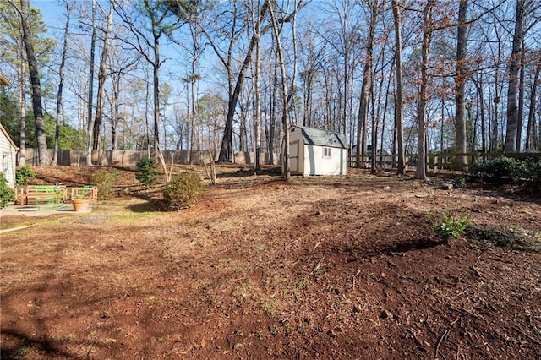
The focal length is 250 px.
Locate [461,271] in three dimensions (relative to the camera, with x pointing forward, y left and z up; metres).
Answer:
(2.89, -2.23, -1.07)

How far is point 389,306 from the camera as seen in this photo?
2.54 metres

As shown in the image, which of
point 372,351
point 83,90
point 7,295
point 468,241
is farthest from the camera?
point 83,90

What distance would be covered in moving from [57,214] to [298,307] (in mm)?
7851

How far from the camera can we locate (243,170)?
1667cm

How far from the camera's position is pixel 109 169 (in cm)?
1551

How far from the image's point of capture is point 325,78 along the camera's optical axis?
2689 centimetres

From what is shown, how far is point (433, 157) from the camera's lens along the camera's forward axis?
11828 millimetres

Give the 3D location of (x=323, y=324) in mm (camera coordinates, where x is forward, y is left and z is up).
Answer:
(2416, -515, -1414)

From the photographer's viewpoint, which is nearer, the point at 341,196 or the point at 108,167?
the point at 341,196

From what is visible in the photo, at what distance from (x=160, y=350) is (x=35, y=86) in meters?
18.8

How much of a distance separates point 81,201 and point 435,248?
355 inches

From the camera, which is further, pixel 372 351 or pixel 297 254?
pixel 297 254

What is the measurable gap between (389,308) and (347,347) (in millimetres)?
683

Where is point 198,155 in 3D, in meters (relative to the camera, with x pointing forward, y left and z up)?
(25.52, 7.44, 2.48)

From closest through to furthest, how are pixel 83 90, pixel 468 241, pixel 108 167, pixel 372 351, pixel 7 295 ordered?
pixel 372 351, pixel 7 295, pixel 468 241, pixel 108 167, pixel 83 90

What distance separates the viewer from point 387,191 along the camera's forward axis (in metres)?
7.88

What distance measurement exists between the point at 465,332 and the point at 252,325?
6.21 ft

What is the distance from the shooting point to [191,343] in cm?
224

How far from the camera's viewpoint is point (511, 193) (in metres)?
6.86

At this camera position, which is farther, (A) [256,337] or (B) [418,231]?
(B) [418,231]

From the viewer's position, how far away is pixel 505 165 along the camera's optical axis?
7766 mm

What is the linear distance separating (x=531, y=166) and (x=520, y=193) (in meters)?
1.13
